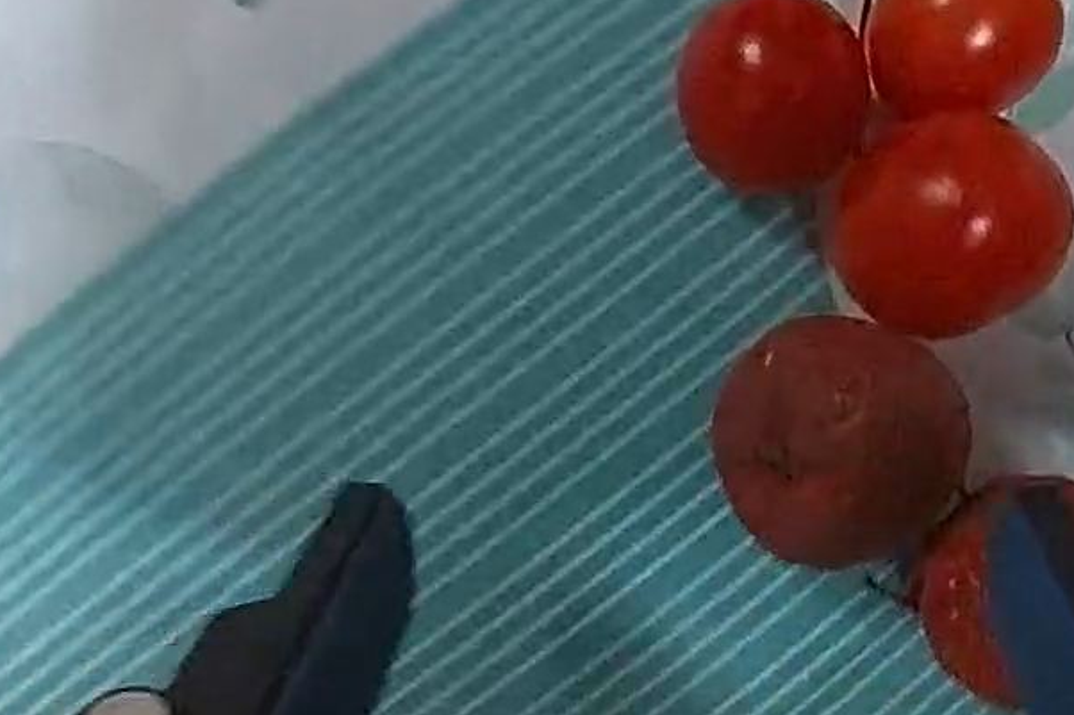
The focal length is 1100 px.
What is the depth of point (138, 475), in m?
0.14
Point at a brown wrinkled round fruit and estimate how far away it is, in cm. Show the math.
Position in the image: (835, 423)
Endpoints: (712, 442), (969, 442)
Apparent span = 969 − 712 = 257 px
True span ≈ 3.2 cm
Depth = focal length × true span ÷ apparent span = 1100 × 3.2 ÷ 257 = 13.7 cm
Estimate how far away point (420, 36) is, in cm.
15.8
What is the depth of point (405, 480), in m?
0.15
